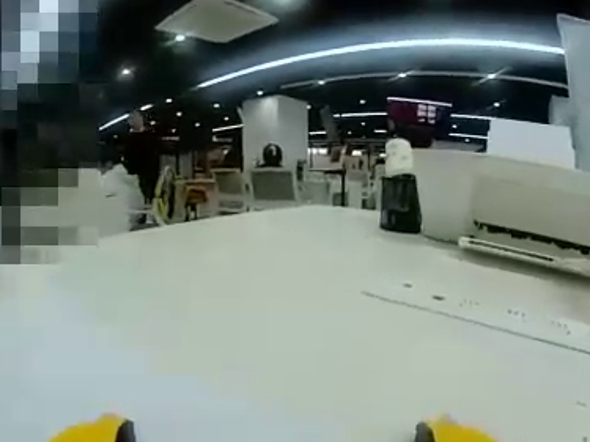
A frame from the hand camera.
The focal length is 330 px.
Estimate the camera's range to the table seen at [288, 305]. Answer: Its depth is about 24.2 centimetres.
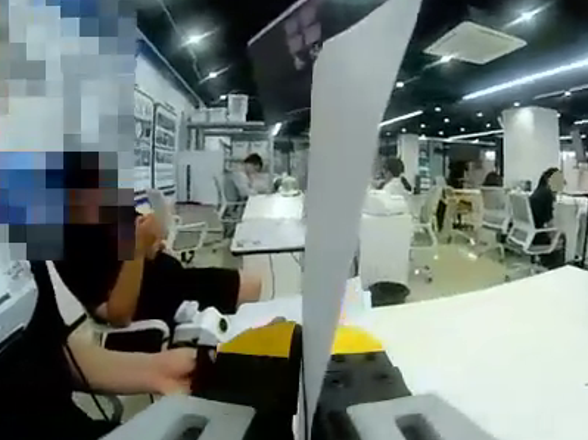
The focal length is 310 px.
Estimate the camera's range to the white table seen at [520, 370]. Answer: Its depth is about 38.2 centimetres.
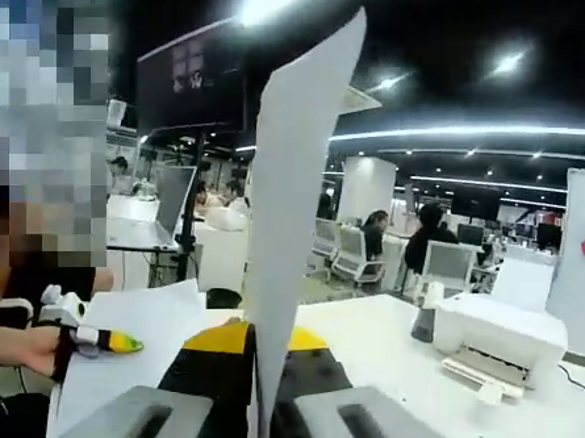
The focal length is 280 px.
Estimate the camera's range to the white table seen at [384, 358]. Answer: Its depth is about 61.0 centimetres.
